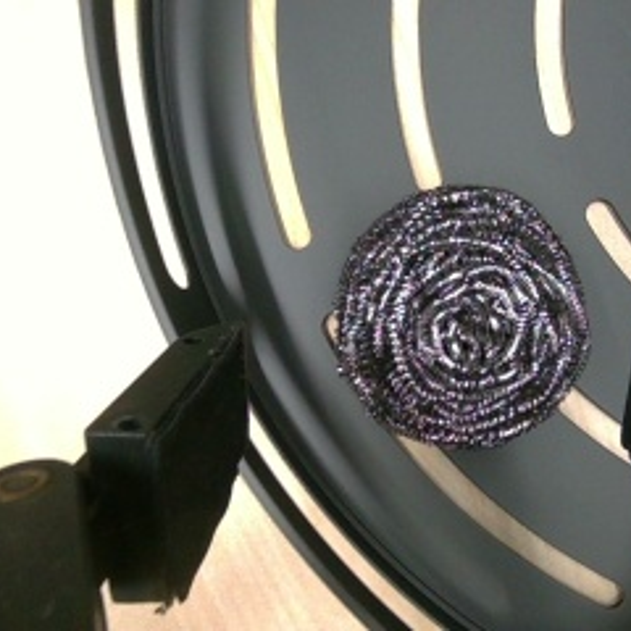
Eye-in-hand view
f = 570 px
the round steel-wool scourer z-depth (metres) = 0.126
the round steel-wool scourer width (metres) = 0.056
